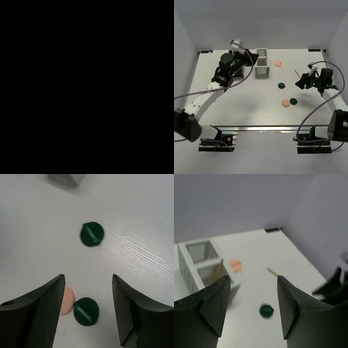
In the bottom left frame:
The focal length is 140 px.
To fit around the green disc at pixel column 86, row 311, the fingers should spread 2.0 inches.
